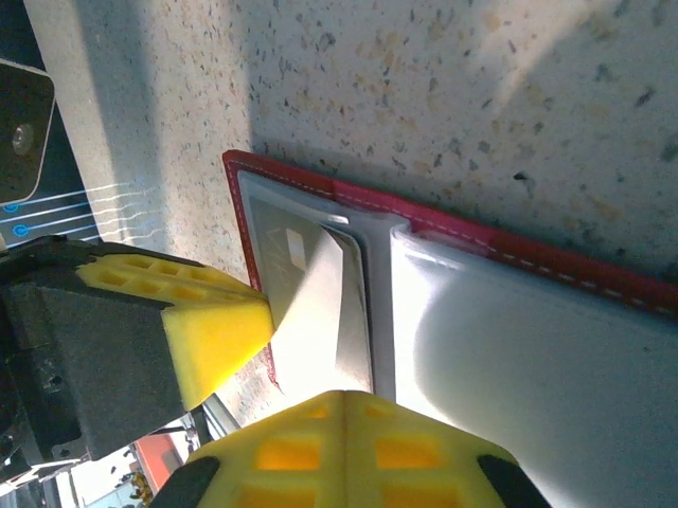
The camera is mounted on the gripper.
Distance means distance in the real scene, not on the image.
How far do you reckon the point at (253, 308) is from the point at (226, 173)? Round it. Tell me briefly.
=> Looks like 5 centimeters.
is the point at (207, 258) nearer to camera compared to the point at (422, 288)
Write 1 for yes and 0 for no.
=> 0
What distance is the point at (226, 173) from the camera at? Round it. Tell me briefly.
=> Estimated at 16 centimeters.
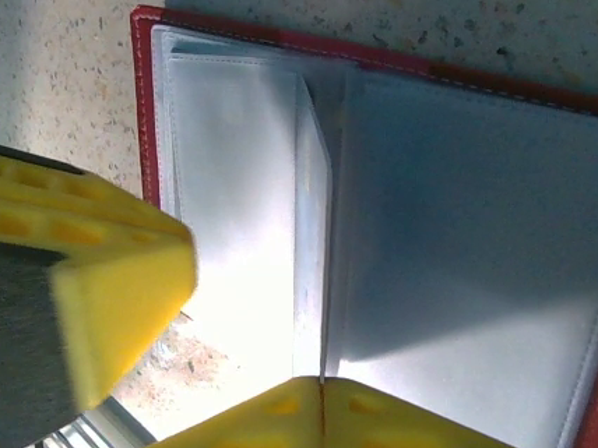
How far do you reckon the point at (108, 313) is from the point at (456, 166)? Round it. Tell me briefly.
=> Looks like 8 centimeters.
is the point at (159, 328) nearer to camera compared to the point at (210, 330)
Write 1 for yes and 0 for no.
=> 1
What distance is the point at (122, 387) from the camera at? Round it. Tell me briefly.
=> Estimated at 27 centimeters.
